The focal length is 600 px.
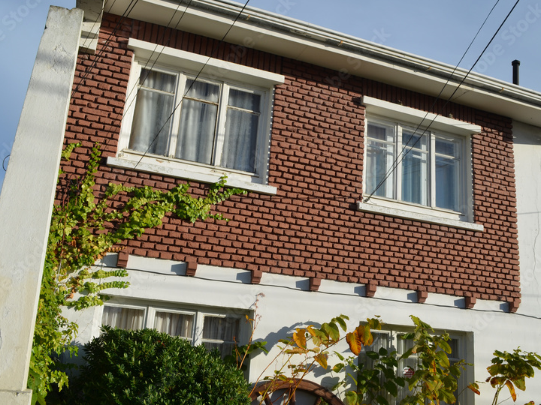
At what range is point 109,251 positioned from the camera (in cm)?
686

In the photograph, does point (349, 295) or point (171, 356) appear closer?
point (171, 356)

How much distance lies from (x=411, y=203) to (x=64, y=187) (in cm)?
479

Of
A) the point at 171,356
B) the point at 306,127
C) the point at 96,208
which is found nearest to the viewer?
the point at 171,356

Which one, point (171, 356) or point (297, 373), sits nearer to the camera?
point (171, 356)

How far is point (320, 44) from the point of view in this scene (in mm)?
8018

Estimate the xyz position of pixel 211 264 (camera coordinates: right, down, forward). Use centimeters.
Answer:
(-71, 74, 722)

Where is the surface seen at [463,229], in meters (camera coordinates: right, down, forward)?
(2.83, 0.40, 8.65)

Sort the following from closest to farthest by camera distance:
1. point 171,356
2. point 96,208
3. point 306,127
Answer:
1. point 171,356
2. point 96,208
3. point 306,127

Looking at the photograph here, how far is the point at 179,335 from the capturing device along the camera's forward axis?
7.13 m

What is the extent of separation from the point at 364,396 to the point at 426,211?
2871 millimetres

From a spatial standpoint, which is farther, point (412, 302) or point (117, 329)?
point (412, 302)

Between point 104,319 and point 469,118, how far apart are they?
242 inches

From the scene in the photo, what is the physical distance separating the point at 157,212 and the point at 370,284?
295 cm

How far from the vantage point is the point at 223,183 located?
7.44 meters

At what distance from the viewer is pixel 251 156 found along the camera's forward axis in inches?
317

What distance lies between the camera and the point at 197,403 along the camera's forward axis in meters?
5.39

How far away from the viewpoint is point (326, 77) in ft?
27.9

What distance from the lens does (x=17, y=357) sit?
4.67 meters

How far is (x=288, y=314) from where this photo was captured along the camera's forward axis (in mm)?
7390

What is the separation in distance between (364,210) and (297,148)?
126 centimetres

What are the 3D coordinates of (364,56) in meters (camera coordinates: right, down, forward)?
(1.31, -2.05, 8.28)

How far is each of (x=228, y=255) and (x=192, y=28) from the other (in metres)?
3.00
